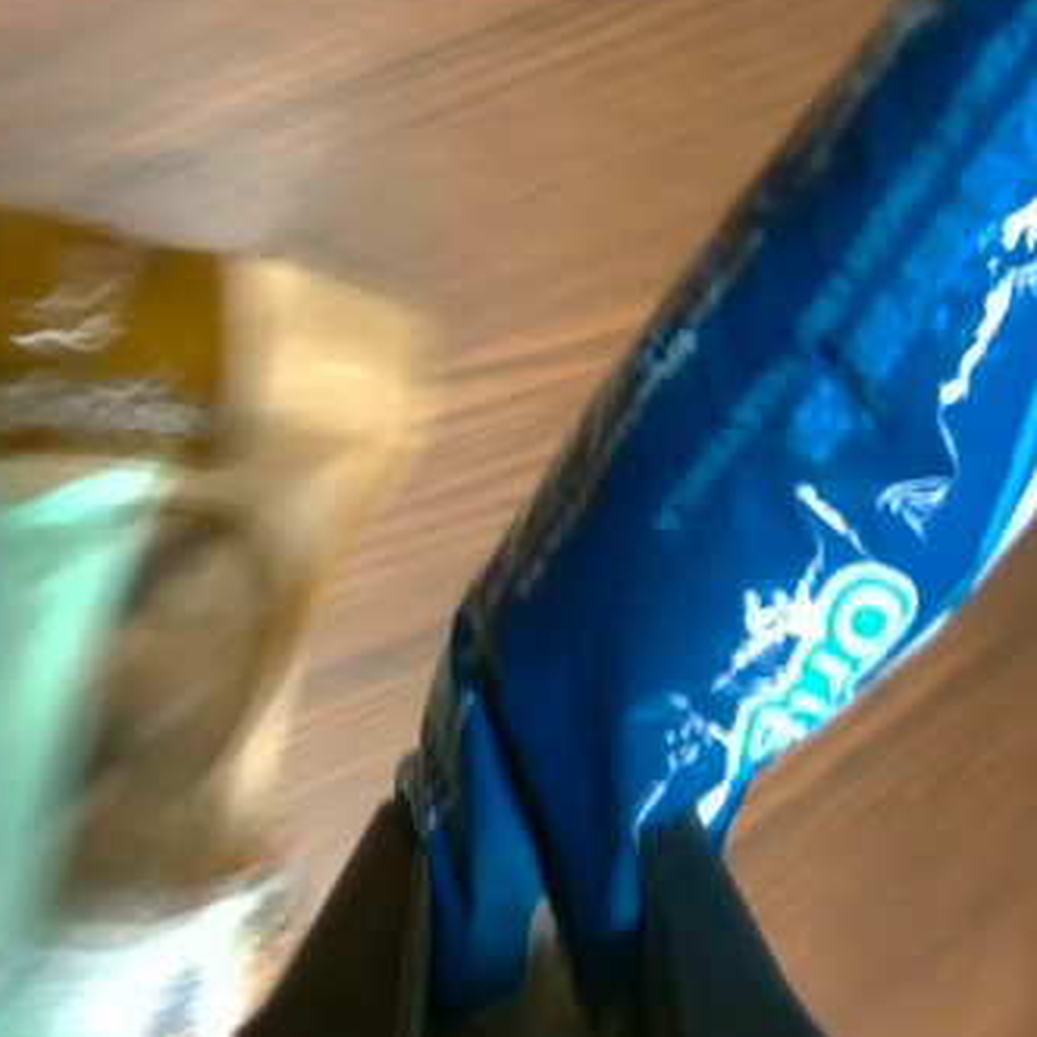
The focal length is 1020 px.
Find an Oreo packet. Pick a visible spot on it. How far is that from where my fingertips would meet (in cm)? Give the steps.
Where the fingertips would meet: at (506, 855), depth ≈ 9.5 cm
Oreo packet: at (925, 314), depth ≈ 7.5 cm
Forward = object depth - fingertip depth = 7.5 - 9.5 = -2.0 cm
Right of the fingertips ≈ 3.1 cm
Down from the fingertips ≈ -4.7 cm
Total distance = √(forward² + right² + down²) = √((-2.0)² + 3.1² + (-4.7)²) = 6.0 cm
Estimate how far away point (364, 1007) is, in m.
0.057
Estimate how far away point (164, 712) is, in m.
0.239
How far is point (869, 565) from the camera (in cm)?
7.6
